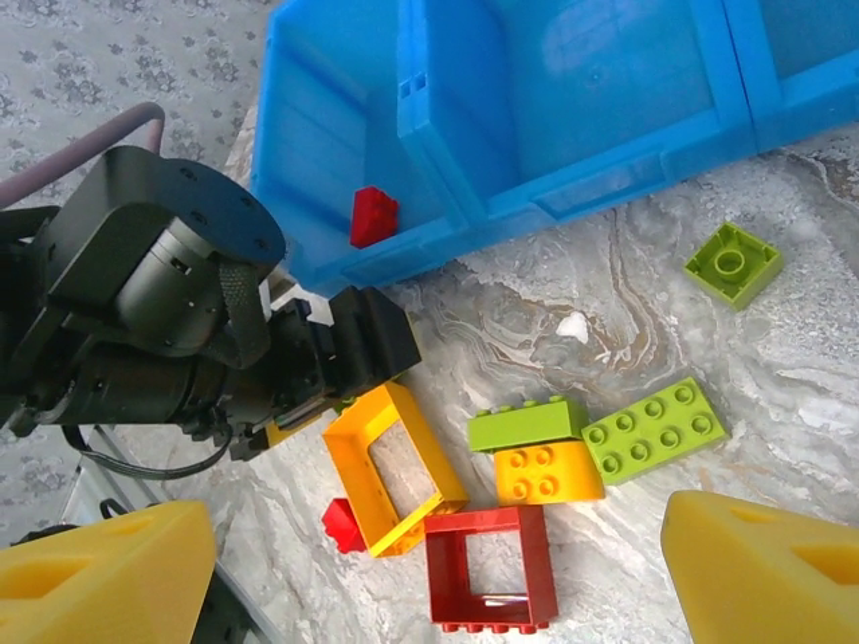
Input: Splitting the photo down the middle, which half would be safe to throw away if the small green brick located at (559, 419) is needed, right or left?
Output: left
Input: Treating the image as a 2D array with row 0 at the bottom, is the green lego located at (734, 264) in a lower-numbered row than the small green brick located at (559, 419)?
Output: no
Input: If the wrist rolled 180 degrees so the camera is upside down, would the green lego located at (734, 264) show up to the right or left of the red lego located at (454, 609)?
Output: left
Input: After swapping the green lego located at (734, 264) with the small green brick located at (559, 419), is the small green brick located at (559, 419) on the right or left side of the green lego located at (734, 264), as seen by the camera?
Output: right
